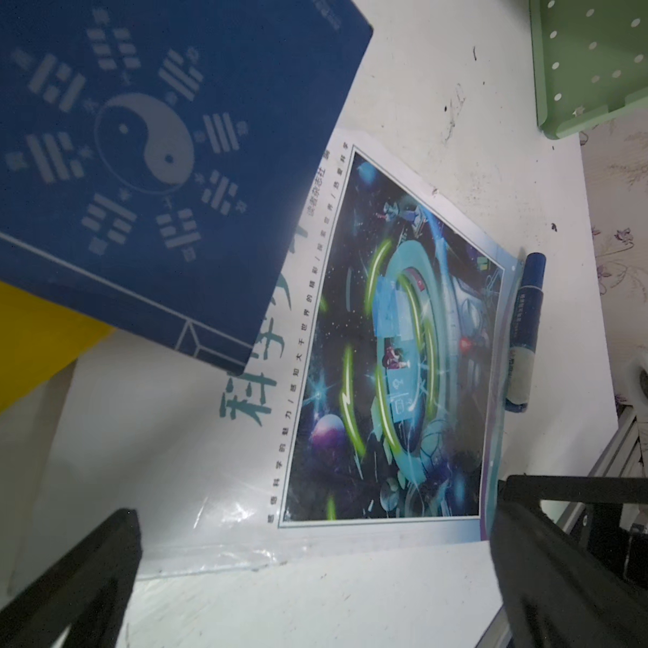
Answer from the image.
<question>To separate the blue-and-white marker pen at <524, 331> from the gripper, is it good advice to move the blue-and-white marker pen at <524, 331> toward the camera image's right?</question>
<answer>yes</answer>
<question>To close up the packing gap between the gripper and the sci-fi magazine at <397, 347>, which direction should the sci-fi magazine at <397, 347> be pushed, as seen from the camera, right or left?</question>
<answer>left</answer>
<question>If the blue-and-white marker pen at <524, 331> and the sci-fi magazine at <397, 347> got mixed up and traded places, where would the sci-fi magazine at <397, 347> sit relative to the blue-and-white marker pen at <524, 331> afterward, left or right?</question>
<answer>right</answer>
